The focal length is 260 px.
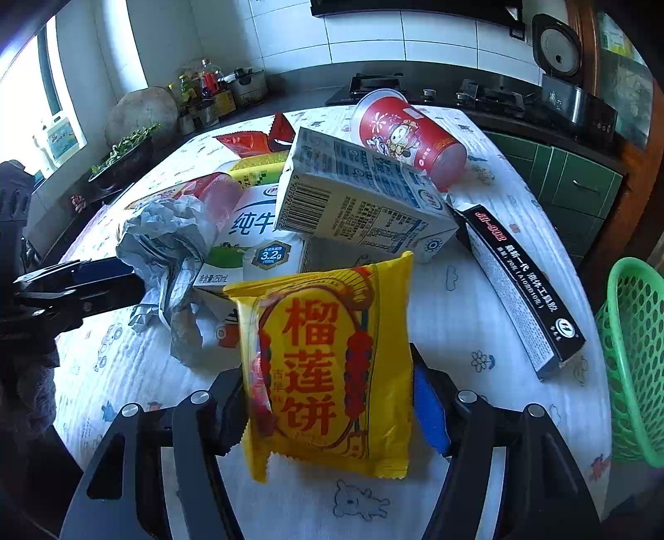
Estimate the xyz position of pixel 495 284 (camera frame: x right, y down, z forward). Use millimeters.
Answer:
(106, 1, 139)

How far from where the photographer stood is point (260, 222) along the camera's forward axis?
0.160 m

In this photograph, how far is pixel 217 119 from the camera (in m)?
0.772

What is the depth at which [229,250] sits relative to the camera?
0.145 m

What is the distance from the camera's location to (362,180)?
0.428 feet

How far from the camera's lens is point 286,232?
0.149 m

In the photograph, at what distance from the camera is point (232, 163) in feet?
0.707

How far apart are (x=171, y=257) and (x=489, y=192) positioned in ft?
0.961

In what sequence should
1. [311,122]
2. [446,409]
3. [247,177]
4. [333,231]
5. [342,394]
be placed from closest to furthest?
[446,409] → [342,394] → [333,231] → [247,177] → [311,122]

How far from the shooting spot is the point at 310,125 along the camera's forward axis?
436 millimetres

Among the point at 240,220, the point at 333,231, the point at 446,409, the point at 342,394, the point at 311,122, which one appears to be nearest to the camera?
the point at 446,409

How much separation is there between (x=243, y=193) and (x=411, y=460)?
0.694ft

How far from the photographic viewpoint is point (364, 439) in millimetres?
88

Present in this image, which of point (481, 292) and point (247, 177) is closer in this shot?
point (481, 292)

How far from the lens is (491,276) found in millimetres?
143

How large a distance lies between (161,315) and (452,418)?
0.521 feet

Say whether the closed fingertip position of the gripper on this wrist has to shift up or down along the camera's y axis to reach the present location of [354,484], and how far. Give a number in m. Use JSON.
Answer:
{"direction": "down", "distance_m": 0.059}

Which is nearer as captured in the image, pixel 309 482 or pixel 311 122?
pixel 309 482

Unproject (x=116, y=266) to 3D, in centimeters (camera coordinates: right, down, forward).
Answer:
(-17.7, -1.3, 15.5)

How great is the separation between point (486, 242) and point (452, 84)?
1.149m

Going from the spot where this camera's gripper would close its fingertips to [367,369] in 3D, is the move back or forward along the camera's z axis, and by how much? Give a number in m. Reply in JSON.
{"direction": "back", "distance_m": 0.035}

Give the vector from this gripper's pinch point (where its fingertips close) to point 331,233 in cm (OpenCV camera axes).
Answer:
(-0.1, -6.4, 1.2)

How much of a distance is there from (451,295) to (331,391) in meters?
0.105

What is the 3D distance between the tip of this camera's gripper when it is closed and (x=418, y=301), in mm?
64

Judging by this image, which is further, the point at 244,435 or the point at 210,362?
the point at 210,362

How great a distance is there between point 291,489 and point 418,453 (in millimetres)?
65

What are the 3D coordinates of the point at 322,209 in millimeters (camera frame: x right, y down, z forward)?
(-4, -38, 129)
